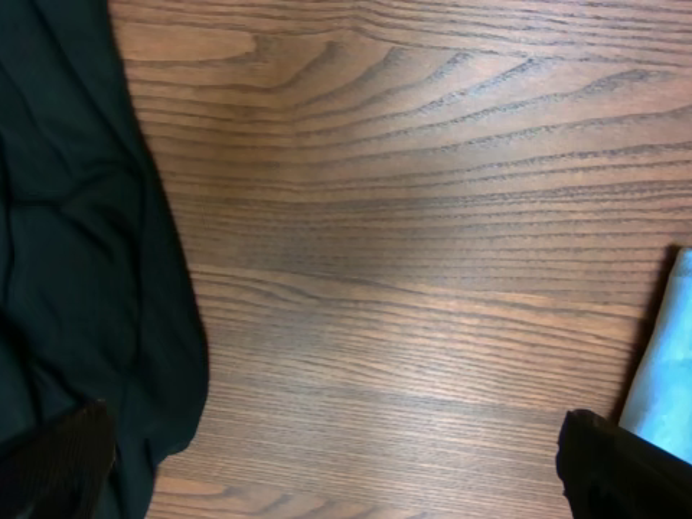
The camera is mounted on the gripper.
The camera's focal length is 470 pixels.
how far apart the black garment at [6, 247] and pixel [552, 427]
A rough figure will do. around 34 cm
How distant is pixel [434, 436] from pixel [537, 358]? A rough figure will do. around 8 cm
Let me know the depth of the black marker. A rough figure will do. not found
I'd like the distance from the camera to pixel [415, 392]. A rough figure will do. around 28 cm
